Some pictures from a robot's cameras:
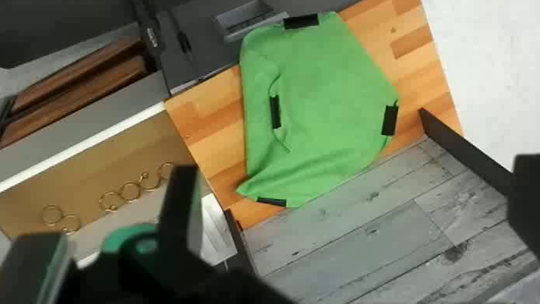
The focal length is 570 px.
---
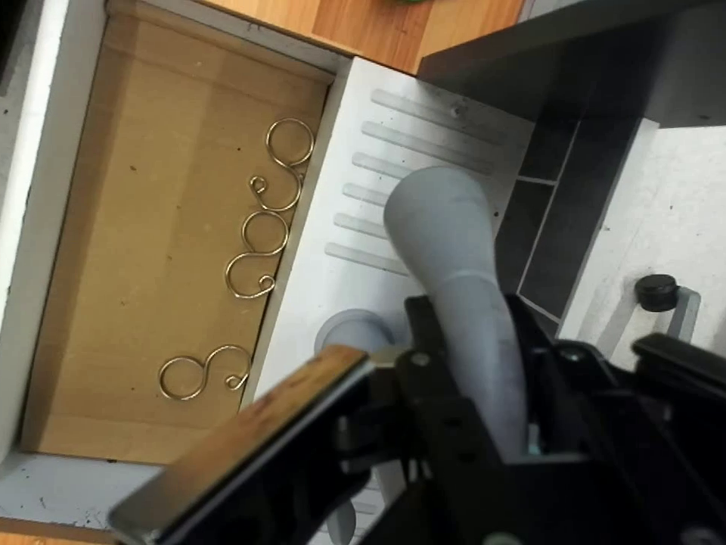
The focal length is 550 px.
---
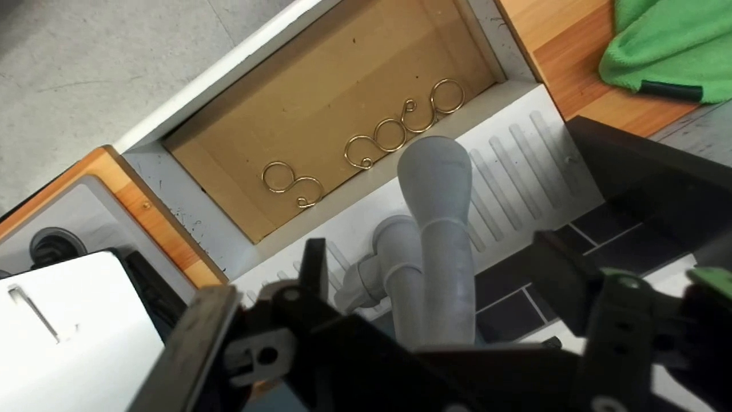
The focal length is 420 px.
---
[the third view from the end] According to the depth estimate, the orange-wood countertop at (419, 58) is 0.85m from the camera.
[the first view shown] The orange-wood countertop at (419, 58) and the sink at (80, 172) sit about 0.55m from each other.
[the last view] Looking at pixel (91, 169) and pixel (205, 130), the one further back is pixel (205, 130).
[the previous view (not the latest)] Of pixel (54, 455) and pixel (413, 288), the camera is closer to pixel (413, 288).
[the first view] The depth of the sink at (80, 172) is 0.91m.
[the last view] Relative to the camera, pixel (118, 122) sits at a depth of 0.93m.
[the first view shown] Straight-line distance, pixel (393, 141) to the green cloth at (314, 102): 0.15m.
